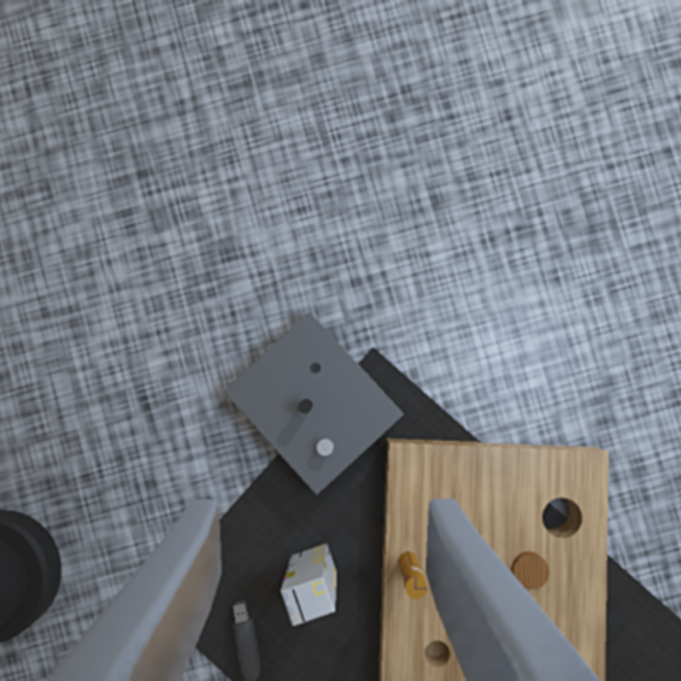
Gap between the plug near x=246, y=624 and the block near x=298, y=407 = 10 centimeters
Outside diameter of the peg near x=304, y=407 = 1 centimeter
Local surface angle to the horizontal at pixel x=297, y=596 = 1°
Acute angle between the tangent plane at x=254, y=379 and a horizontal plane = 0°
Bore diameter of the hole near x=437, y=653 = 2 centimeters
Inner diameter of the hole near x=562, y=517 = 3 centimeters
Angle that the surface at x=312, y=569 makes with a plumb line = 0°
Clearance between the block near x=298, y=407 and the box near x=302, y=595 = 4 centimeters
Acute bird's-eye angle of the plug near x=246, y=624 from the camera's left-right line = 80°
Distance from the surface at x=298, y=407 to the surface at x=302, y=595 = 12 centimeters
